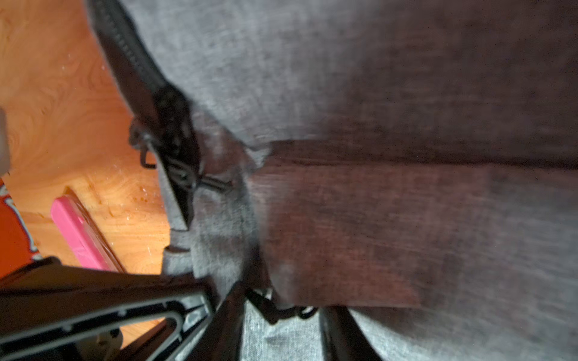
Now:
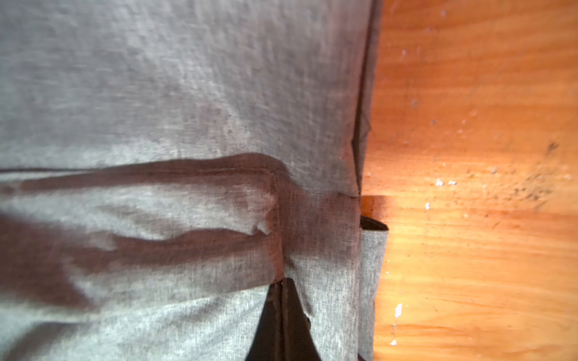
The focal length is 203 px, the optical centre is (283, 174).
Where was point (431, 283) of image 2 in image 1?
out of view
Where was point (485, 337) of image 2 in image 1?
out of view
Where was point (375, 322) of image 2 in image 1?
out of view
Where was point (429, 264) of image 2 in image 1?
out of view
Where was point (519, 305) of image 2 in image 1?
out of view
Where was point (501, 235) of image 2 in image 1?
out of view
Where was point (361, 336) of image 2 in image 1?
out of view
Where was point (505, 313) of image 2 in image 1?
out of view
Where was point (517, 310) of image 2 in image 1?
out of view
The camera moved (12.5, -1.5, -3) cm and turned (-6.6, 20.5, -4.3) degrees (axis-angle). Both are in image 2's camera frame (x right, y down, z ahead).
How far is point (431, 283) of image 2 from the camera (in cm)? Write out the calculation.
In image 1: out of view, so can't triangulate
Depth ≈ 14.0 cm
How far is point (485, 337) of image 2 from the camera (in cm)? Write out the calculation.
In image 1: out of view, so can't triangulate
Depth ≈ 15.2 cm
